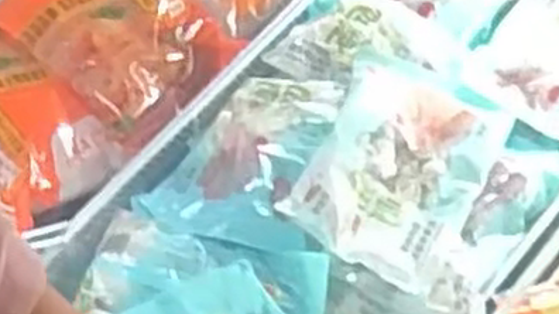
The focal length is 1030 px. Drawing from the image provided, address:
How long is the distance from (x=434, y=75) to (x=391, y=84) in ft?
0.159

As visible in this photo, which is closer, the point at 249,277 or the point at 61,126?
the point at 249,277

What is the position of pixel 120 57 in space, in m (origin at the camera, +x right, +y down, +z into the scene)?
(-0.161, -0.101, 1.033)

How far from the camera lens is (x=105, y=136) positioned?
1.017 metres

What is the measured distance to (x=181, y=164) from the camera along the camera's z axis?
0.994 m

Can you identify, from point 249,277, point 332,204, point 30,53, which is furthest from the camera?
point 30,53

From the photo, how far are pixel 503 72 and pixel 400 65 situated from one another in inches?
4.35

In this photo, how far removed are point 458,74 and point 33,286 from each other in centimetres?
62.2

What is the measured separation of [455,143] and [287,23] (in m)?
0.223

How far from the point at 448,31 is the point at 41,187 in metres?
0.440

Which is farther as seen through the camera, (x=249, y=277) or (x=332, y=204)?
(x=332, y=204)

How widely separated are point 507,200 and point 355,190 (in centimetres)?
14.0

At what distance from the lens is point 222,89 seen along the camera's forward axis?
1031 millimetres

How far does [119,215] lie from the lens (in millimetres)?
961

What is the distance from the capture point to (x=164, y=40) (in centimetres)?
107.6

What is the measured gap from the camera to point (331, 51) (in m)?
1.043

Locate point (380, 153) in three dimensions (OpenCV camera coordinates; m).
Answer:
(0.092, -0.004, 0.964)

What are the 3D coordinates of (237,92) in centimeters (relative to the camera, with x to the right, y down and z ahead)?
(-4.2, -6.4, 102.3)

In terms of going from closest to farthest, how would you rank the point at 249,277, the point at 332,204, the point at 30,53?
1. the point at 249,277
2. the point at 332,204
3. the point at 30,53

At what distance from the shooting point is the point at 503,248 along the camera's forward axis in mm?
941

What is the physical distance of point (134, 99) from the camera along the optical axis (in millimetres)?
1028

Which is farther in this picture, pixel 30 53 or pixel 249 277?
pixel 30 53

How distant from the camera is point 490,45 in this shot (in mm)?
1078
